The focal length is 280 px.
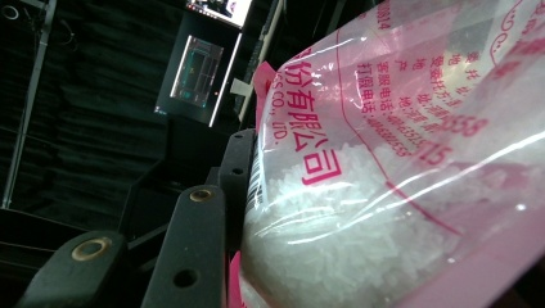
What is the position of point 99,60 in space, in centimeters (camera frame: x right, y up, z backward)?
(-129.7, 70.2, -207.9)

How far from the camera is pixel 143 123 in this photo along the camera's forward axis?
2188mm

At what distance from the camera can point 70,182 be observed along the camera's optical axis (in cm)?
229.6

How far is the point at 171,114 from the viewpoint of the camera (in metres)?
1.648

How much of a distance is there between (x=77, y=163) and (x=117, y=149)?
1.210ft

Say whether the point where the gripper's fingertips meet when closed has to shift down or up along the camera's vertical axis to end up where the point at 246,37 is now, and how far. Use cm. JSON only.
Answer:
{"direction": "up", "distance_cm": 74.3}

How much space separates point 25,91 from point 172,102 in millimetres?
1420

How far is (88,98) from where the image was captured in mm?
2139

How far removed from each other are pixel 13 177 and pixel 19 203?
235 mm

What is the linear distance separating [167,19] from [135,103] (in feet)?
2.196

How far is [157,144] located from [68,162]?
0.755 m

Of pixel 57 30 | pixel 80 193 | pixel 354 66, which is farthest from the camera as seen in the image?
pixel 80 193

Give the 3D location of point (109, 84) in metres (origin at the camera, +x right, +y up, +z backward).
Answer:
(-1.238, 0.536, -2.114)

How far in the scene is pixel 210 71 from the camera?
5.205 feet

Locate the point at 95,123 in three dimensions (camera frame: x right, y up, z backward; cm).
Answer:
(-139.0, 24.0, -218.3)

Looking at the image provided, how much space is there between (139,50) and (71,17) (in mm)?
522

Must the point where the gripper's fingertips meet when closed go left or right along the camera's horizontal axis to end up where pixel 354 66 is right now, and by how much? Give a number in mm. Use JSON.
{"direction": "right", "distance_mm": 38}

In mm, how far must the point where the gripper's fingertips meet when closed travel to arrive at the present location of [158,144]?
2308

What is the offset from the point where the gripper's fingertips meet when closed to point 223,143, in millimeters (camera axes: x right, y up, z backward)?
(-321, 73, -1654)

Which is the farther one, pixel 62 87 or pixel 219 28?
pixel 62 87

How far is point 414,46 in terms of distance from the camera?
157mm

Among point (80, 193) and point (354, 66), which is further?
point (80, 193)

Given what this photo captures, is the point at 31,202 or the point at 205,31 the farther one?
the point at 31,202

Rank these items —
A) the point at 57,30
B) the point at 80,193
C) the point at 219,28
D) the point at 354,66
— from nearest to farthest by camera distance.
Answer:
the point at 354,66, the point at 219,28, the point at 57,30, the point at 80,193

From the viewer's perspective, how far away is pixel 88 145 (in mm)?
2222

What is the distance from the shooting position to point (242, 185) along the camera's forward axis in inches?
3.43

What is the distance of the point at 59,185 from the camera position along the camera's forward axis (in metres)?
2.303
